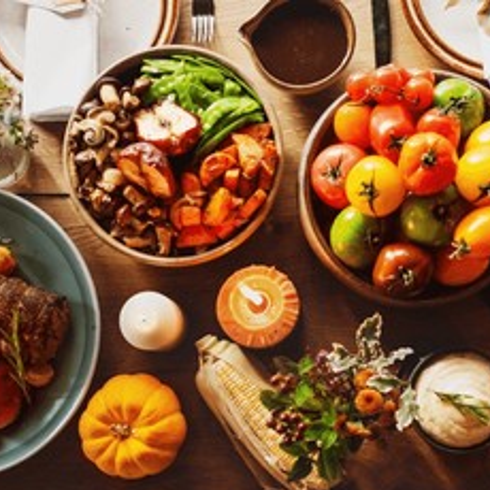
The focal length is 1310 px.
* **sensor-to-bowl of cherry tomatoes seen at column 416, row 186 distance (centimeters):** 120
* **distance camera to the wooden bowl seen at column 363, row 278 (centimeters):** 127
